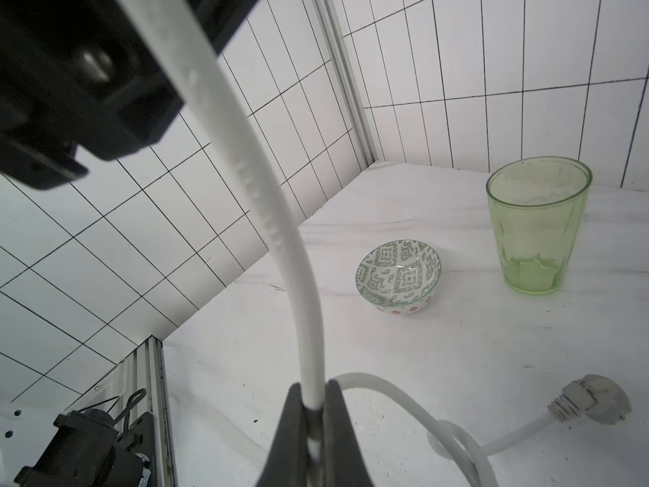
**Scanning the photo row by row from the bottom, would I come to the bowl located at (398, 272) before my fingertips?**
No.

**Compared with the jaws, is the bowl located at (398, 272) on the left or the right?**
Looks like right.

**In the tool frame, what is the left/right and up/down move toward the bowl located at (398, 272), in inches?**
The gripper should go 5.1 inches to the right and 5.7 inches down.

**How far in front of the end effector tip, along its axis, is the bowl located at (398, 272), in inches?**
Looks like 12.0 inches.

